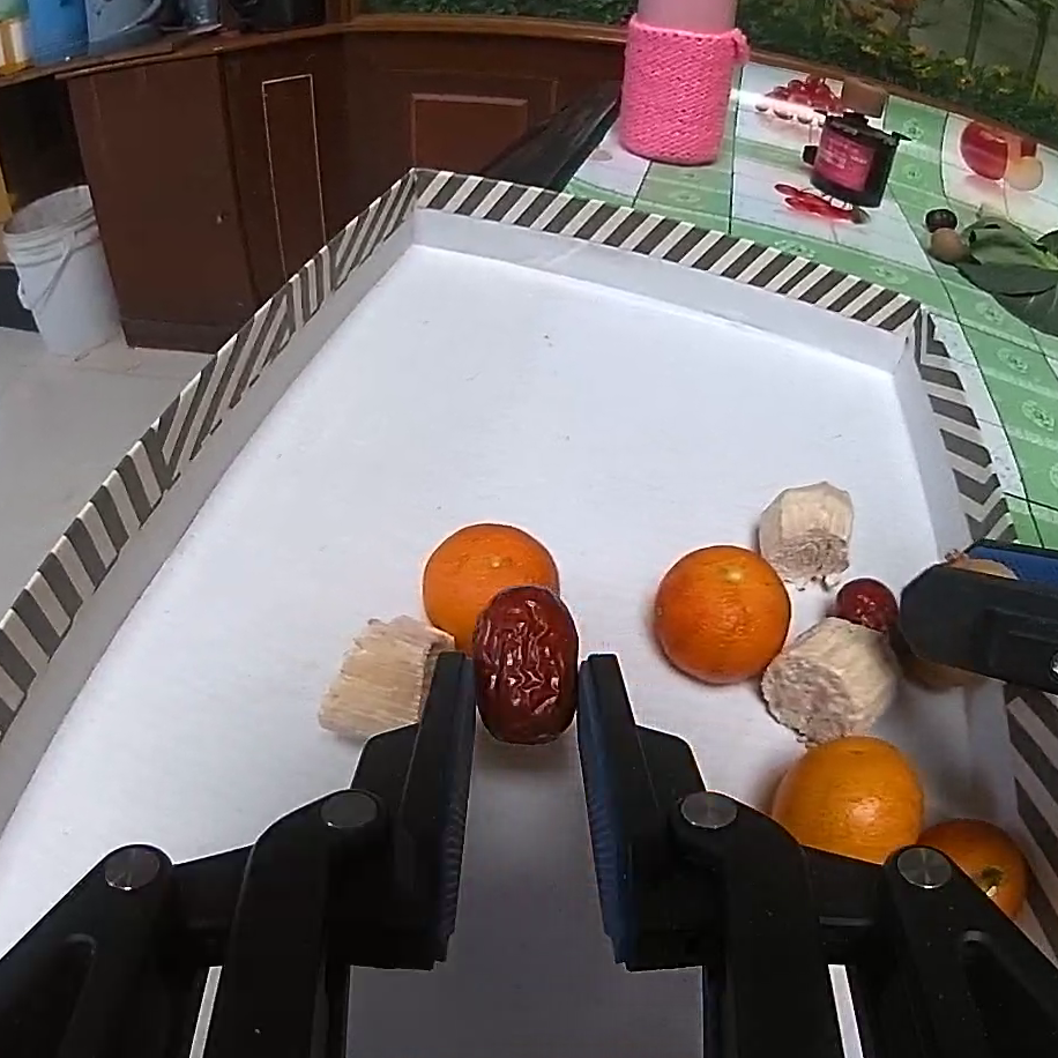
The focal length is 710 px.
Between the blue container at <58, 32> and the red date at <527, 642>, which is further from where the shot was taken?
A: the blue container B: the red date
A: the blue container
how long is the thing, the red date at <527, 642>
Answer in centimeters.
2.8 centimetres.
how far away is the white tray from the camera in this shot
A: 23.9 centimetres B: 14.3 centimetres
A: 23.9 centimetres
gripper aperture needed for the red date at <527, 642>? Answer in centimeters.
1.7 centimetres.
